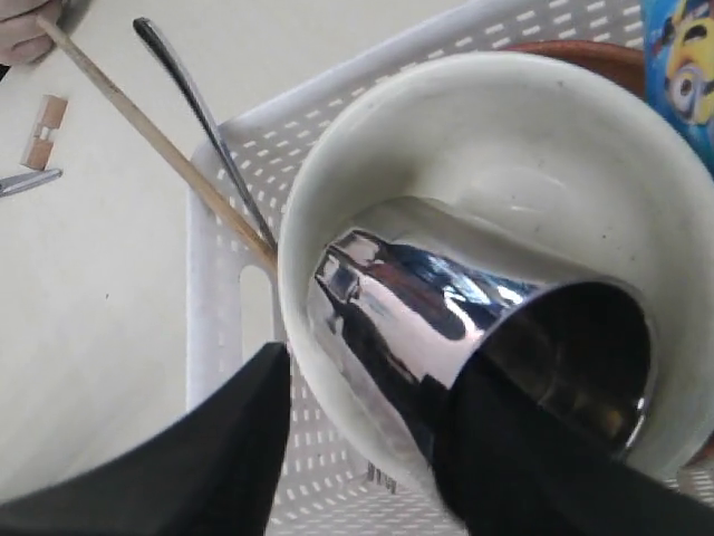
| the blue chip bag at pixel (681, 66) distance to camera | 12.7 centimeters |
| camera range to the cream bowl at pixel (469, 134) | 17.8 centimeters |
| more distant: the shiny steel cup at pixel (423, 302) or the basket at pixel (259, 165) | The basket |
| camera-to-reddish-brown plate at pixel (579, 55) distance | 16.7 centimeters |
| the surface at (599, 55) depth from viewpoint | 16.3 centimeters |
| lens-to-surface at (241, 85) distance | 34.1 centimeters |
